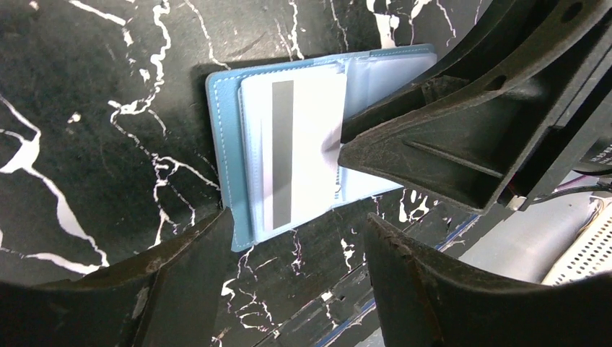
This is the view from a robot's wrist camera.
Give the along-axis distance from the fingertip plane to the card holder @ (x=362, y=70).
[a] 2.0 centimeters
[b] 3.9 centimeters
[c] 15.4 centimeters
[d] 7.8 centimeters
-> d
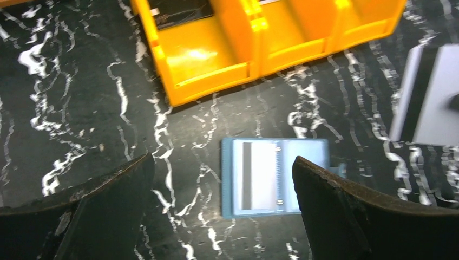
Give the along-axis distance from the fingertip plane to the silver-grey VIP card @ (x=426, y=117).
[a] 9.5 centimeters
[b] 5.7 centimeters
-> b
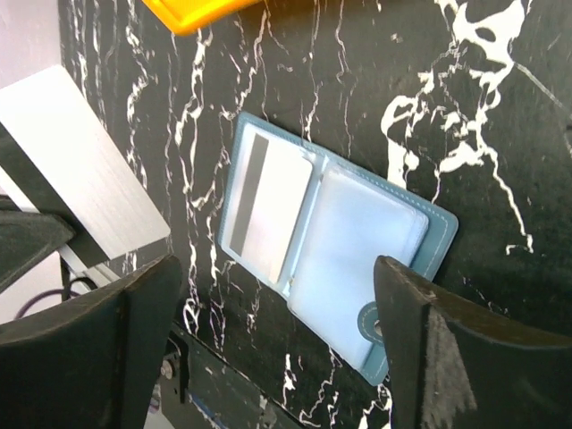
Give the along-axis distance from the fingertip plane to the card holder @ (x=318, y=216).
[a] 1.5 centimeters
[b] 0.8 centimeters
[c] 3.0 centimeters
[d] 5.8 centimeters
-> d
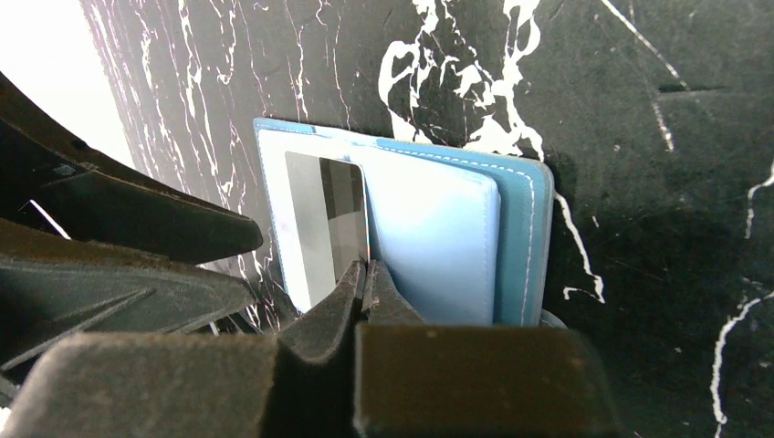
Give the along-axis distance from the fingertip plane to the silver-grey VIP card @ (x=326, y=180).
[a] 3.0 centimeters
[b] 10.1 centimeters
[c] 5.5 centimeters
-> a
